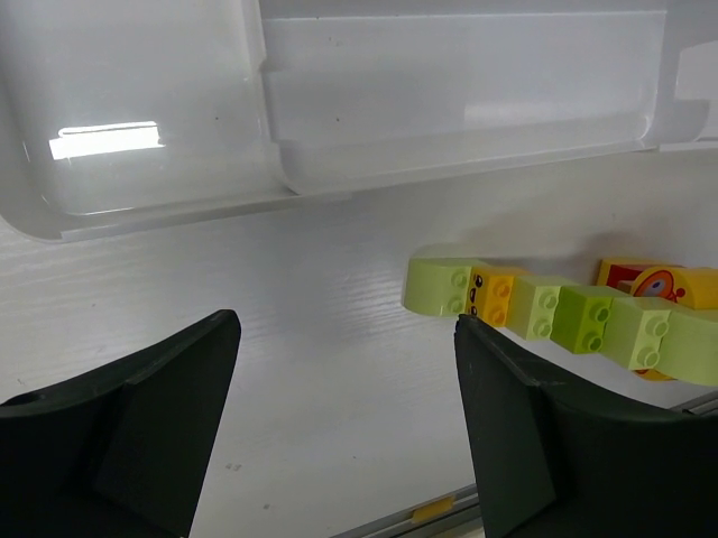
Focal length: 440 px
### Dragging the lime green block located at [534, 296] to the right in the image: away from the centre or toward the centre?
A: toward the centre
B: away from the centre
B: away from the centre

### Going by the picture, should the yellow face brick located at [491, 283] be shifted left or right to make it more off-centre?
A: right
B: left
A: right

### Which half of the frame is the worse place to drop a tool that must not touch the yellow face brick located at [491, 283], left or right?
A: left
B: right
B: right

